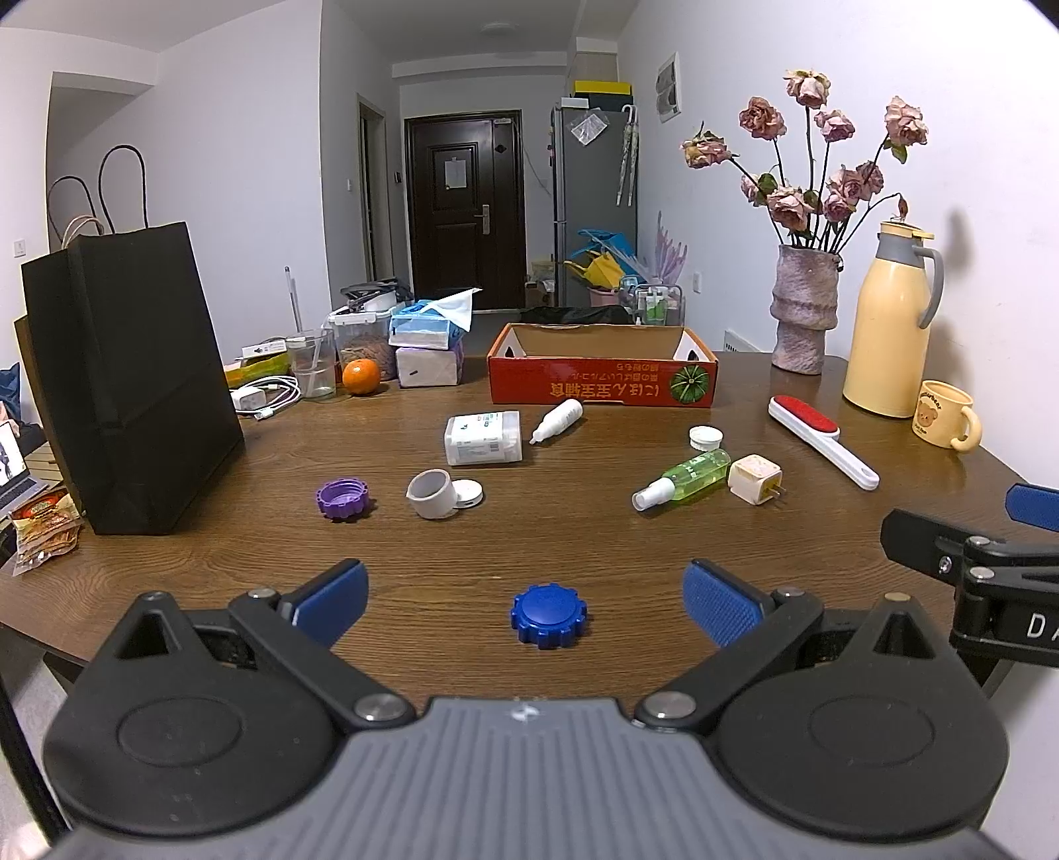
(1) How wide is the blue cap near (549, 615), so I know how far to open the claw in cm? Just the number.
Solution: 5.4
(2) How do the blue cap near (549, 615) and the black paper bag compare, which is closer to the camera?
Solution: blue cap
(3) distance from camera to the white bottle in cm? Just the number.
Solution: 61.1
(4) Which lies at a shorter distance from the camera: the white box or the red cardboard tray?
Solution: white box
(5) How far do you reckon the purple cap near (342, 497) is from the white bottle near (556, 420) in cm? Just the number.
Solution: 27.3
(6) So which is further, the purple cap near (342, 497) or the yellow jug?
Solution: yellow jug
